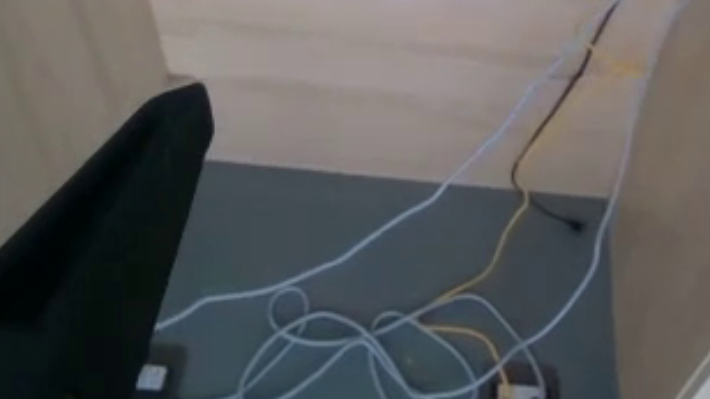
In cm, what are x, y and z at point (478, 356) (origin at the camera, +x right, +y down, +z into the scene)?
(19.3, 23.9, 118.1)

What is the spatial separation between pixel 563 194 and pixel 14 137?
0.86 m

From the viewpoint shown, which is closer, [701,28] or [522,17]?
[701,28]

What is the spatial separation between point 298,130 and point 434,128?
0.766 ft

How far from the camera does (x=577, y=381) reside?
45.04 inches

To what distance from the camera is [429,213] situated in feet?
4.35

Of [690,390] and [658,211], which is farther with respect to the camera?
[658,211]

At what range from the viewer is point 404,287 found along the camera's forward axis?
1.25m

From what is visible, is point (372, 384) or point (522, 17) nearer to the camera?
point (522, 17)

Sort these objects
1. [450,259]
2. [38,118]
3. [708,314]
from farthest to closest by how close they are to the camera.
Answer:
[450,259] → [38,118] → [708,314]

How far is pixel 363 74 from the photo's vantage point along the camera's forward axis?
119.2 cm

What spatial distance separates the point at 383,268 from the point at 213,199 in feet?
1.08

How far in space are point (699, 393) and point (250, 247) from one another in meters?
0.75

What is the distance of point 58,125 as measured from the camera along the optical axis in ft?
3.15

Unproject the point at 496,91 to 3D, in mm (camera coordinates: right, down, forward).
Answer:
(222, -165, 1166)

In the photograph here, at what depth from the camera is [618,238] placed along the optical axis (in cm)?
119.0

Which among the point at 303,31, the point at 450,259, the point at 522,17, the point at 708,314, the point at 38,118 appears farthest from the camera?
the point at 450,259

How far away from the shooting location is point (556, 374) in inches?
45.42

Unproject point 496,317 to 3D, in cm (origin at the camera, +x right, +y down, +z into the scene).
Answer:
(22.7, 18.5, 121.0)

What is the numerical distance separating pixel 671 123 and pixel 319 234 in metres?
0.61

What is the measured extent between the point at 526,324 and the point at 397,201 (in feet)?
1.01

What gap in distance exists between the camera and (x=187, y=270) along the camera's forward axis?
4.291 feet

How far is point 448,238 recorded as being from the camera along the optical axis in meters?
1.29
